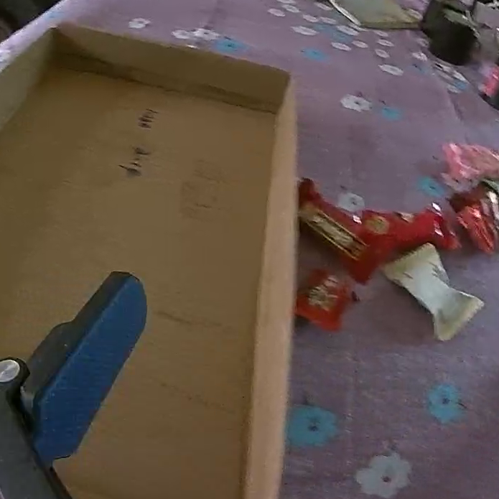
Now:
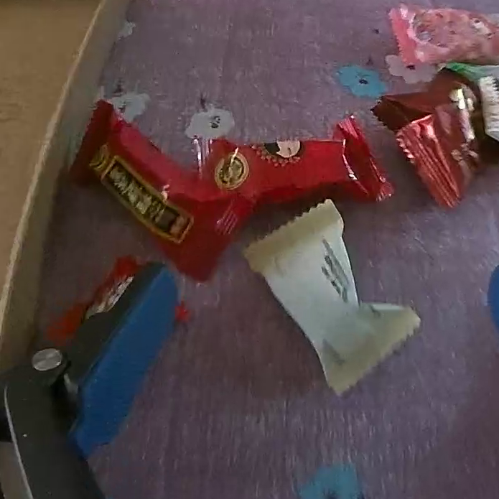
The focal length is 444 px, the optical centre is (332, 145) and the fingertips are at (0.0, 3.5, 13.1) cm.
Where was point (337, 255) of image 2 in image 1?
[439, 268]
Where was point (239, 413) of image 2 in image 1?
[390, 353]
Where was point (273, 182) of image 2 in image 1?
[401, 232]
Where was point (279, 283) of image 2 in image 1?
[409, 282]
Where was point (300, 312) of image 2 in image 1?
[423, 295]
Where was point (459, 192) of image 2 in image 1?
[493, 247]
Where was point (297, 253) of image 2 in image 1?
[417, 267]
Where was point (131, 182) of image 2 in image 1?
[329, 224]
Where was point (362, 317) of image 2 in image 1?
[455, 298]
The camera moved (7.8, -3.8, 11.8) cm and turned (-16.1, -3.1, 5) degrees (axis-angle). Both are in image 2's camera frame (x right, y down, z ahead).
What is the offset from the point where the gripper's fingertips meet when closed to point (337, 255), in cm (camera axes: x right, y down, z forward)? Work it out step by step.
Match in image 1: (439, 268)
Lens distortion: too large to triangulate
Depth by eye ≈ 13.5 cm
Right of the camera = (x - centre x) × depth / focal length = (337 - 332) × 13.5 / 444 = 0.2 cm
Down from the camera = (y - centre y) × depth / focal length = (255 - 145) × 13.5 / 444 = 3.3 cm
Offset = (right, down, depth) - fingertips = (0.2, 3.3, 13.5) - (0.0, 3.5, 13.1) = (0.2, -0.2, 0.4) cm
Between the fingers? yes
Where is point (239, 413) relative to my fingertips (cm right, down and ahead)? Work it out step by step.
Match in image 1: (390, 353)
Lens distortion: significant, but it mostly cancels in the depth
Corrected for the turn = (390, 353) rotated by (16.1, 3.1, -5) degrees = (420, 210)
Parallax in y = 210 - 413 = -203 px
Pixels from centre = 210 - 145 = 65 px
Depth = (focal length × move down - pixels from centre × move ahead) / parallax = (444 × (-3.8) - 65 × 11.8) / (-203) = (-1687.2 - 767) / (-203) = -2454.2 / (-203) = 12.1 cm
Right of the camera ≈ -3.0 cm
Down from the camera ≈ 8.6 cm
Offset = (right, down, depth) - fingertips = (-3.0, 8.6, 12.1) - (0.0, 3.5, 13.1) = (-3.0, 5.1, -1.0) cm
Between the fingers? no
